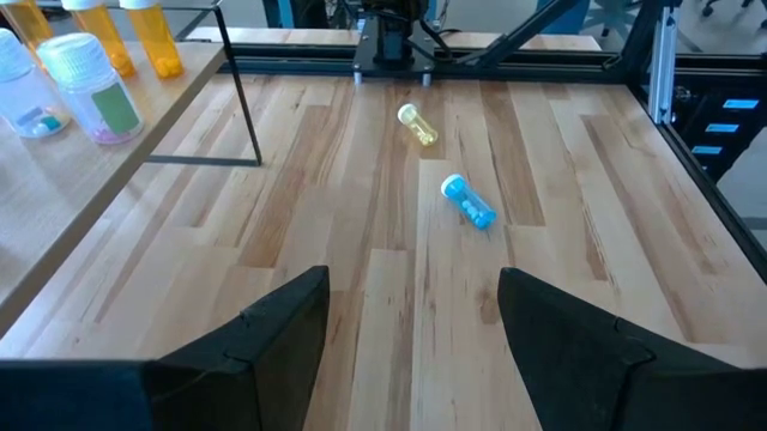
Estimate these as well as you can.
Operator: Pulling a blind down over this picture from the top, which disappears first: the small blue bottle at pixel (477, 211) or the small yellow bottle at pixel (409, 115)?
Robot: The small yellow bottle.
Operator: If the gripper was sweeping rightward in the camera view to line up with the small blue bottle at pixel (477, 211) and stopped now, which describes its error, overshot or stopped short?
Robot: Stopped short.
